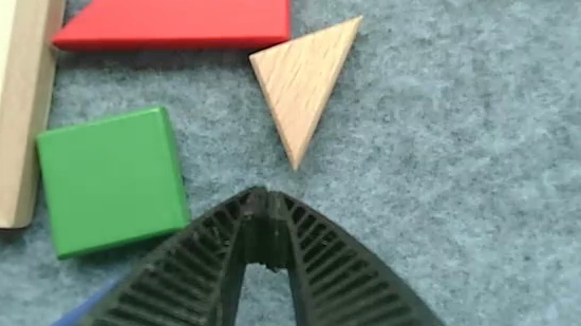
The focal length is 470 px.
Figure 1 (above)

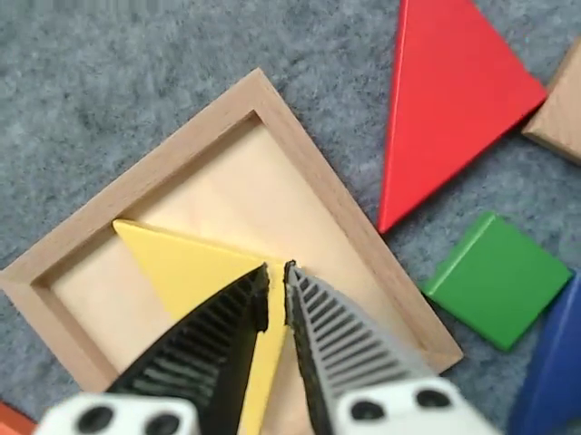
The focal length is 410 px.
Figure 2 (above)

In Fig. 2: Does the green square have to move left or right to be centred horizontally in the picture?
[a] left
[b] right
a

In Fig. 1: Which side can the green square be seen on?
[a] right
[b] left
b

